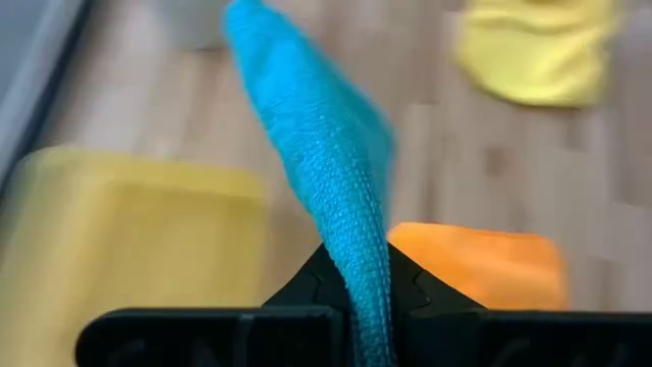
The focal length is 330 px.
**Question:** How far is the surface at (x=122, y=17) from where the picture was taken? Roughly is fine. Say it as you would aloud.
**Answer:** thirty-seven centimetres

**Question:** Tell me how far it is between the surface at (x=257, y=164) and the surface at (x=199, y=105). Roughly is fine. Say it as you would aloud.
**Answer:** nine centimetres

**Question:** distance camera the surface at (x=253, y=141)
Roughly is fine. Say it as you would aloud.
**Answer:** thirty-five centimetres

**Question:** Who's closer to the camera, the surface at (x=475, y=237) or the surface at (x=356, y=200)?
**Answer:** the surface at (x=356, y=200)

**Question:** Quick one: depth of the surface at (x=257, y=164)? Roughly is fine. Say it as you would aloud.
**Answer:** thirty-five centimetres

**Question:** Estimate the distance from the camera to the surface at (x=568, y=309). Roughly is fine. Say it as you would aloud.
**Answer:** thirty-five centimetres

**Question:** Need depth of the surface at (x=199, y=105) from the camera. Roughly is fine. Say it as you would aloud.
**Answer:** thirty-six centimetres

